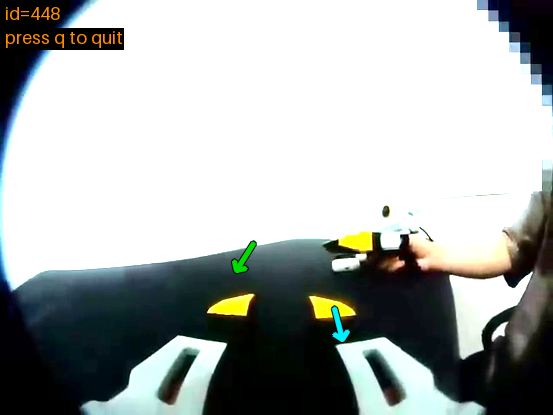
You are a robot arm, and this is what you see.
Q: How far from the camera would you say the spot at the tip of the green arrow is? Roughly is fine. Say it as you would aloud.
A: Forty-one centimetres.
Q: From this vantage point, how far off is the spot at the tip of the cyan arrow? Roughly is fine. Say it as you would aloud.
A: Six centimetres.
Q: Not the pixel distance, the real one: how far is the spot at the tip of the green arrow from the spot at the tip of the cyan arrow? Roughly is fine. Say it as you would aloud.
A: Thirty-eight centimetres.
